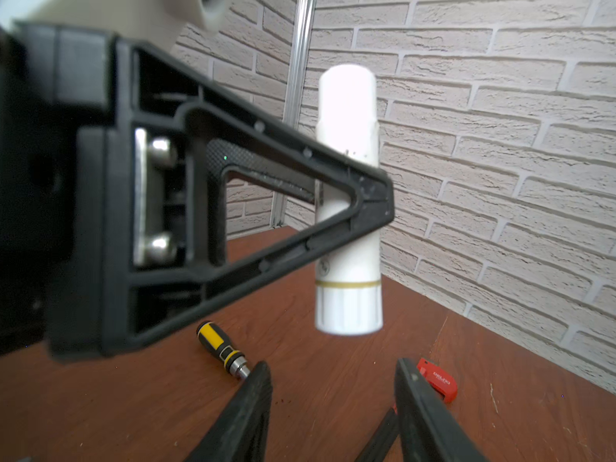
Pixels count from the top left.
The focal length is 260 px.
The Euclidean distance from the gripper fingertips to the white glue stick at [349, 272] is 37 mm.
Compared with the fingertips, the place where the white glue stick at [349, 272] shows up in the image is higher.
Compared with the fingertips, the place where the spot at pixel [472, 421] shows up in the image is lower.
